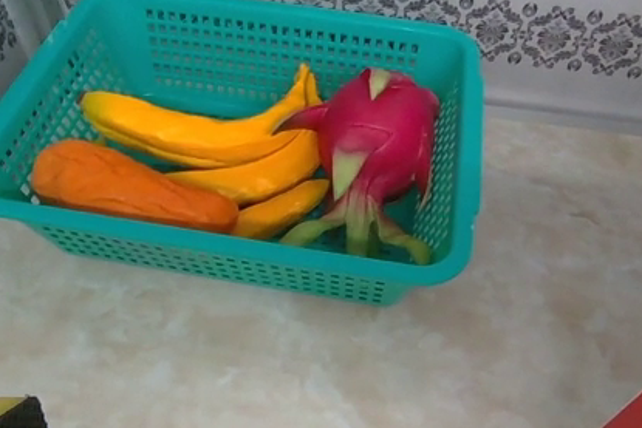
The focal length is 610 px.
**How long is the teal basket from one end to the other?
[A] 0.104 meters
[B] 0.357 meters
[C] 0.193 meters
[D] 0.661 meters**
[B] 0.357 meters

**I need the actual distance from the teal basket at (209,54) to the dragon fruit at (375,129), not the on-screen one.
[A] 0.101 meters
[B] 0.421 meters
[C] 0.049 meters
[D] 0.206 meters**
[D] 0.206 meters

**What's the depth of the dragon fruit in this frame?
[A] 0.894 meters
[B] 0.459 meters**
[B] 0.459 meters

